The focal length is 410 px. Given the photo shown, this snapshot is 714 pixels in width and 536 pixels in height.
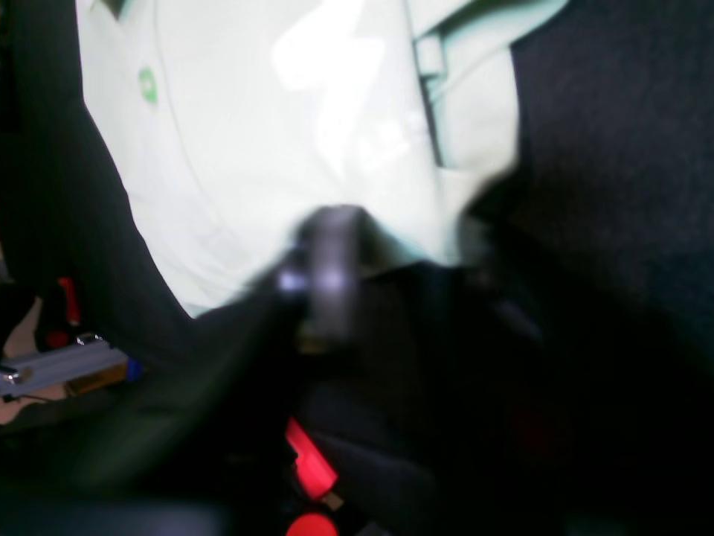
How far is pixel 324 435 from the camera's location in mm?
196

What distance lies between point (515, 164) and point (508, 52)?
2.5cm

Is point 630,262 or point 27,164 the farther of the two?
point 27,164

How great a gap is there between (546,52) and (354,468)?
17.4 cm

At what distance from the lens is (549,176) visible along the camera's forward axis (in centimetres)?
9.6

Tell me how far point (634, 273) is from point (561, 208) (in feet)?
0.073

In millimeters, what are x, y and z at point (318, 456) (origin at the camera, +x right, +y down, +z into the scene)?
(-18, 92, 202)

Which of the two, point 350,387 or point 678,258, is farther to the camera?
point 350,387

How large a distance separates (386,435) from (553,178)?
11.7 centimetres

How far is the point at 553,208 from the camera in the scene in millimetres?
95

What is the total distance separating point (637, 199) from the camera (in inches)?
3.27

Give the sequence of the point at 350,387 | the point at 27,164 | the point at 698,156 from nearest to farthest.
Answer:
the point at 698,156 < the point at 350,387 < the point at 27,164

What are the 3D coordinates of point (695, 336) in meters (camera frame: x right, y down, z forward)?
(0.072, 0.015, 0.079)

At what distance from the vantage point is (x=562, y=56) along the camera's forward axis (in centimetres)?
8.8

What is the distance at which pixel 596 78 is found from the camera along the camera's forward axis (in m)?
0.084

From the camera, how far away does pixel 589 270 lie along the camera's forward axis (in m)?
0.088

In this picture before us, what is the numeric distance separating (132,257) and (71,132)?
5.57 inches

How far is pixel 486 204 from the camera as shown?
3.88 inches

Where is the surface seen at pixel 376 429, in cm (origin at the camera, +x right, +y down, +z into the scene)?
(0.8, 6.6, 16.6)

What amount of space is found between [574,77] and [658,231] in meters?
0.039

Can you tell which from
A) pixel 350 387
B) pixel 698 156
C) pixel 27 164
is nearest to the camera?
pixel 698 156

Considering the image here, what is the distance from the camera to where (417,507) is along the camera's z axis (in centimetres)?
15.7
